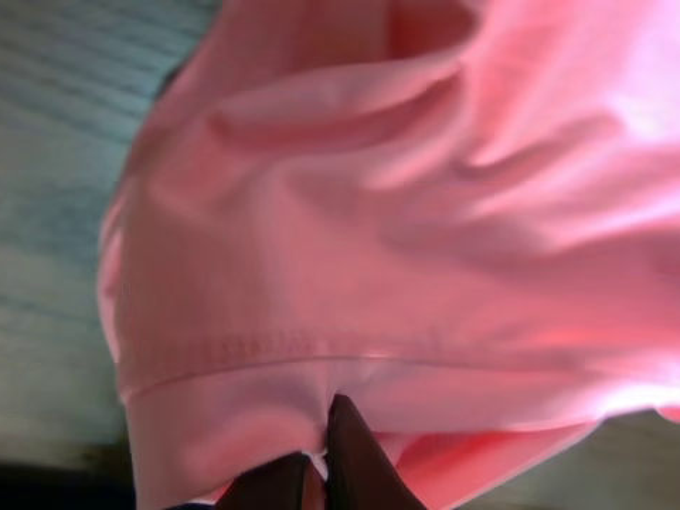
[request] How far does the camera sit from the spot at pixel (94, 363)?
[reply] 7.5 in
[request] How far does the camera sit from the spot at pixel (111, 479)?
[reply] 9.6 in
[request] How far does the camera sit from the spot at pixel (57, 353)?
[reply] 7.3 in
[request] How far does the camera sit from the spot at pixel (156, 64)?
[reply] 4.9 in
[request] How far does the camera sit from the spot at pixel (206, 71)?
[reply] 4.9 in
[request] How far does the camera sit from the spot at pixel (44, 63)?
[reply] 4.8 in
